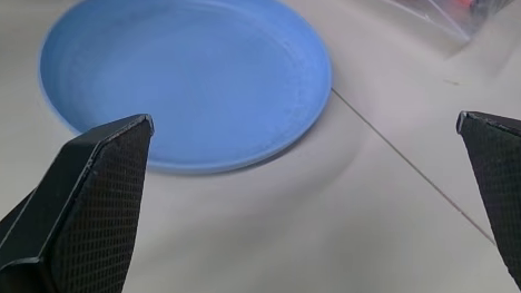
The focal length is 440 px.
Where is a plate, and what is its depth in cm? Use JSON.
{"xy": [185, 66], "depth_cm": 32.0}
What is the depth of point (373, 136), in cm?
29.7
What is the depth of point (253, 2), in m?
0.363
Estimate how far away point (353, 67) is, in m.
0.351
